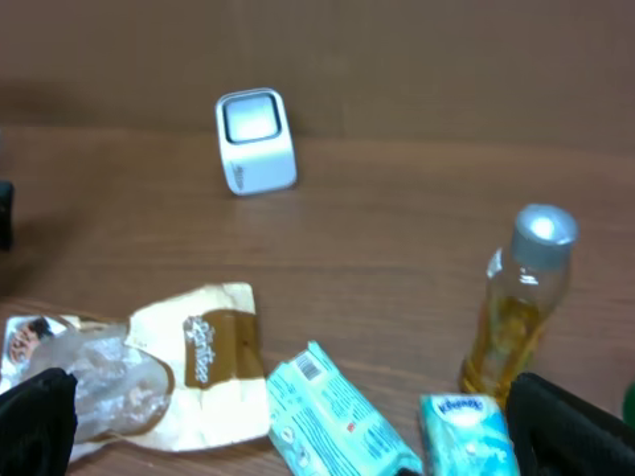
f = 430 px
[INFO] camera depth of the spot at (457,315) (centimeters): 39
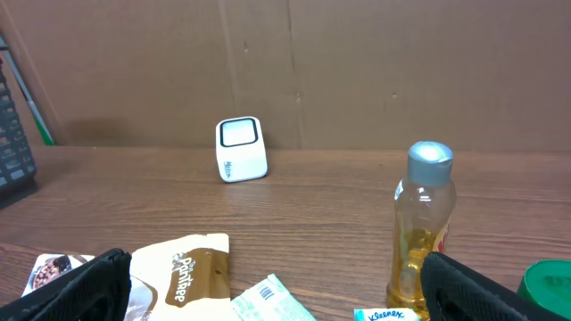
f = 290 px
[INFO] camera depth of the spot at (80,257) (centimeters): 36
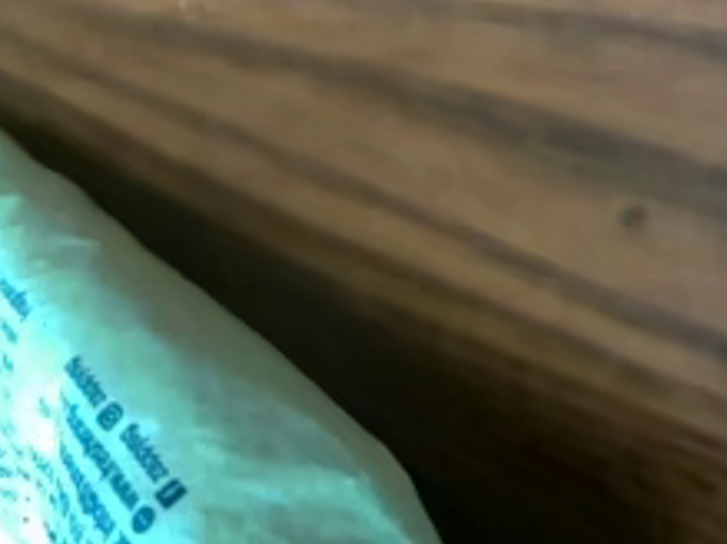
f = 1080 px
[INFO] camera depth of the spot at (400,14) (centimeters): 9
